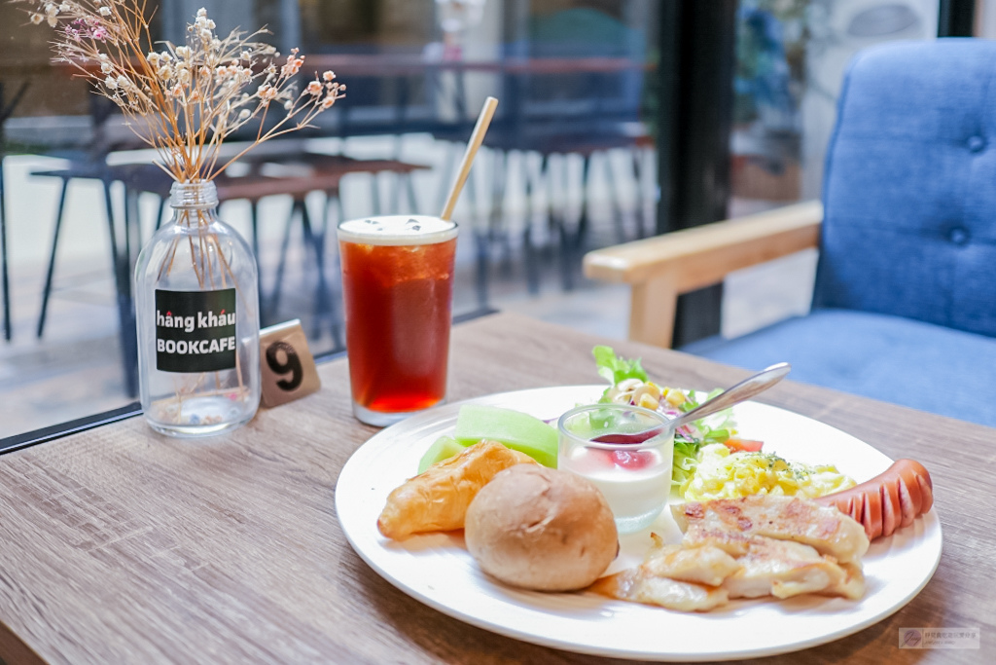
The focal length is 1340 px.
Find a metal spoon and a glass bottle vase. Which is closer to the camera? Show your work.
Metal spoon: pixel (705, 407), depth ≈ 70.2 cm
Glass bottle vase: pixel (196, 321), depth ≈ 78.3 cm
Comparison: 70.2 < 78.3
Closer: metal spoon
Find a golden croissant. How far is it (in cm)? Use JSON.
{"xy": [444, 491], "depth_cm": 66.9}
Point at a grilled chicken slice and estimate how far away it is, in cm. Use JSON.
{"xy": [776, 523], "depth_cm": 63.2}
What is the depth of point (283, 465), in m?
0.77
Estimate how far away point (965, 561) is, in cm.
66.9
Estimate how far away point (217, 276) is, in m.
0.80
